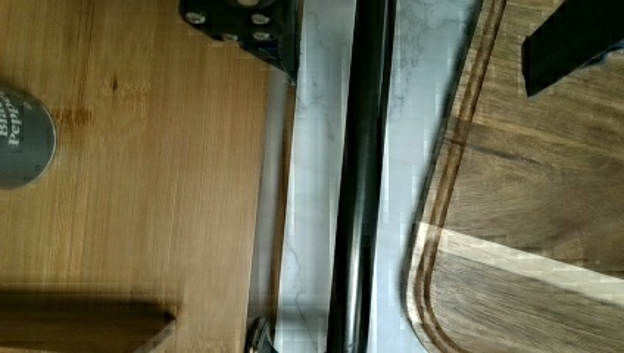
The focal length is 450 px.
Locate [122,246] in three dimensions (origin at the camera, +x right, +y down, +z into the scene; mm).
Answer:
(-82, 31, 190)

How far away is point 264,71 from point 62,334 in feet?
0.409

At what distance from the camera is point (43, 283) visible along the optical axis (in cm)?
19.0

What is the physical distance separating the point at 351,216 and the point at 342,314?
4.9 centimetres

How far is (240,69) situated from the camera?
0.626ft

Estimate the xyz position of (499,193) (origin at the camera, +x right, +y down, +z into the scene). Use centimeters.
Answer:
(11.8, 1.4, 29.7)

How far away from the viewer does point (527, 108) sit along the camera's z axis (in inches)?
11.77

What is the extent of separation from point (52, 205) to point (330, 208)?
17.3 centimetres

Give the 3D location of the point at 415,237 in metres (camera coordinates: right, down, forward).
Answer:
(0.064, 0.043, 0.297)

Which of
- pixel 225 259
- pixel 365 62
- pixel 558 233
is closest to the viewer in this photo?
pixel 225 259

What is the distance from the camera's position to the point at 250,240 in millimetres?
188

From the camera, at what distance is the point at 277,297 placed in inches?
12.11

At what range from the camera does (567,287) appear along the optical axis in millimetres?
295

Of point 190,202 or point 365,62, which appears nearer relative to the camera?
point 190,202

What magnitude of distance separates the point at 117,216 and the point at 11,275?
0.051 m

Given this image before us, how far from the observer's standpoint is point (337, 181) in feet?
1.034

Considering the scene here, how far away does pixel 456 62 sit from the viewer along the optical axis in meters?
0.314

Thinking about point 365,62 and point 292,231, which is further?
point 292,231

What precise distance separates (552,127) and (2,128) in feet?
0.980

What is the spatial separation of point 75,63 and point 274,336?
20.9cm

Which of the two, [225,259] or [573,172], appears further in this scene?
[573,172]

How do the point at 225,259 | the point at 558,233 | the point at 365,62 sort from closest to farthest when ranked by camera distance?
1. the point at 225,259
2. the point at 365,62
3. the point at 558,233

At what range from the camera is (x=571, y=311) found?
0.294m
